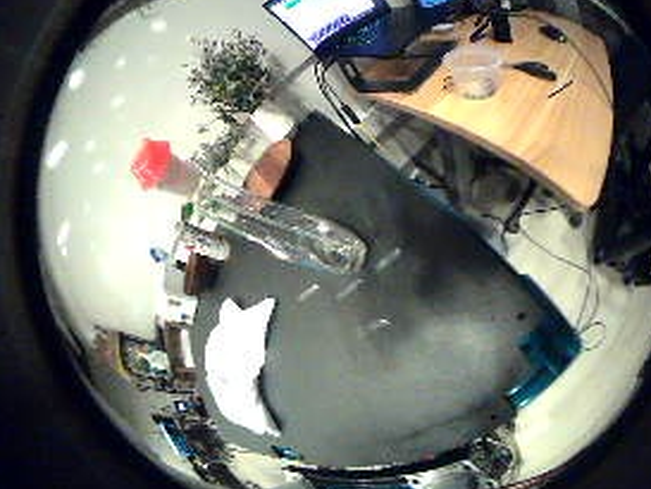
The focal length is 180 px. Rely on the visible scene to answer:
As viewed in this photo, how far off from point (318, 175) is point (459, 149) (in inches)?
17.41

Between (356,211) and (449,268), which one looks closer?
(449,268)

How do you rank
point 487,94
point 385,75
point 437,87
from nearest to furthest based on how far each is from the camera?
point 487,94
point 437,87
point 385,75

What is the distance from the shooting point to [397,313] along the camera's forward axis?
212mm

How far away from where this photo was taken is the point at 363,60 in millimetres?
452

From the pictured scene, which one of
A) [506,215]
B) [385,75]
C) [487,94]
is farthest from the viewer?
[506,215]

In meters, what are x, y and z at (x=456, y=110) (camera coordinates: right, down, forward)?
(0.235, -0.242, 0.211)

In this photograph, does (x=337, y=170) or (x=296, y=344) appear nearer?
(x=296, y=344)

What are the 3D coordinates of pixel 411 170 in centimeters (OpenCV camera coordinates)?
(52.6, -45.2, 95.7)

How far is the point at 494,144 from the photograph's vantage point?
6.43 inches

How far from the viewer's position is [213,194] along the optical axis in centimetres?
13.1

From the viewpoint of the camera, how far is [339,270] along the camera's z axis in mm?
224

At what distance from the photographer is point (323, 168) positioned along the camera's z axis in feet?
1.28

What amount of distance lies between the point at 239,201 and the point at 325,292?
0.662ft

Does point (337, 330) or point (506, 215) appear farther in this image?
point (506, 215)

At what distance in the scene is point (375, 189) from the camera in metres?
0.28

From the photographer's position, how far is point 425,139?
824mm

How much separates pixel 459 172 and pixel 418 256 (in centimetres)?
50.8

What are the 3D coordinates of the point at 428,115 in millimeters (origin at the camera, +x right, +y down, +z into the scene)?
(199, -256, 259)

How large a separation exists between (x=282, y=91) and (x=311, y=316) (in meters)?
0.70

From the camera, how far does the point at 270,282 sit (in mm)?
396

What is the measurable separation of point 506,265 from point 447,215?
98mm

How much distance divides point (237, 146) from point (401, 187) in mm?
646
